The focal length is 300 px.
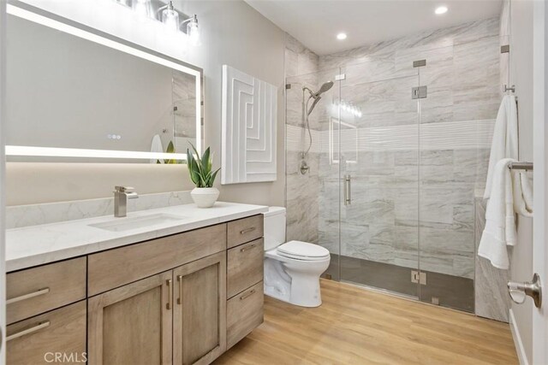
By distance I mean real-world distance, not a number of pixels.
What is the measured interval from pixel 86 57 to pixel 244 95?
127 cm

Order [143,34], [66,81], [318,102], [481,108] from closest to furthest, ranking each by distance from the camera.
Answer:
[66,81]
[143,34]
[481,108]
[318,102]

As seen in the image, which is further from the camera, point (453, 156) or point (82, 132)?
point (453, 156)

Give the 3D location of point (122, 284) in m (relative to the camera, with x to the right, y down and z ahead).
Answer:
(-0.60, 0.40, 1.18)

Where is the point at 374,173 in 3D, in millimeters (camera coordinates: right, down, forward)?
(1100, -103, 3238)

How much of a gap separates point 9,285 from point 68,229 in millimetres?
452

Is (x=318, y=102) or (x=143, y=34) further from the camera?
(x=318, y=102)

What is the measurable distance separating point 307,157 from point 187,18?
6.28ft

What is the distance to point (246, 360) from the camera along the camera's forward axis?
179 cm

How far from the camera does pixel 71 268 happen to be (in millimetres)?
1020

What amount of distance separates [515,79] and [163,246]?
2.39 metres

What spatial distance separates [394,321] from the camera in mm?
2246

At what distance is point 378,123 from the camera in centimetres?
324

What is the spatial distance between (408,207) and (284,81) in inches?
74.4

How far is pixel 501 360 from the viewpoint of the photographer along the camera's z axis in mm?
1790

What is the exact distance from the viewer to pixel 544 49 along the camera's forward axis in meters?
0.52

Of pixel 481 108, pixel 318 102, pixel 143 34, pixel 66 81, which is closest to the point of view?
pixel 66 81

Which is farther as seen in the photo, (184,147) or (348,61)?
(348,61)

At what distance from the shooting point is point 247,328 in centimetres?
188

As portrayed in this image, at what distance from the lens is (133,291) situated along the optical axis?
47.6 inches

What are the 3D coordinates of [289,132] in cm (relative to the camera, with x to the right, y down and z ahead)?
(18, -55, 330)

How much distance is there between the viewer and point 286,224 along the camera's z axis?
10.4 feet

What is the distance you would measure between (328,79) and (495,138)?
69.0 inches
